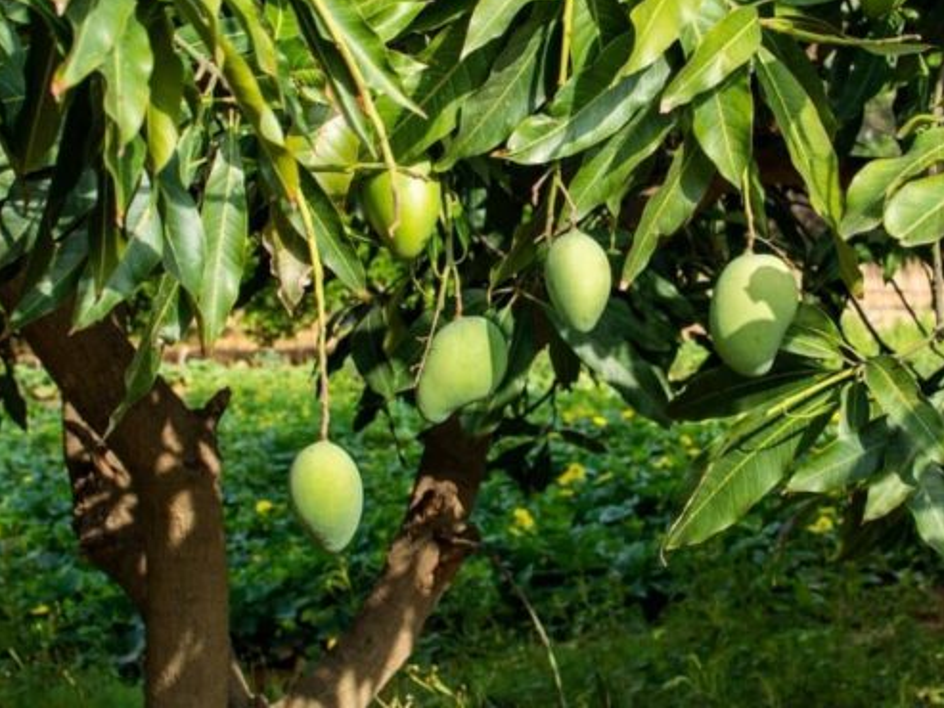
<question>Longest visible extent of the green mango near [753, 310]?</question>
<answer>0.10 m</answer>
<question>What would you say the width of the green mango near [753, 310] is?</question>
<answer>0.07 m</answer>
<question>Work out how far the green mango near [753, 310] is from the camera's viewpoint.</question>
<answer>2.29 m</answer>
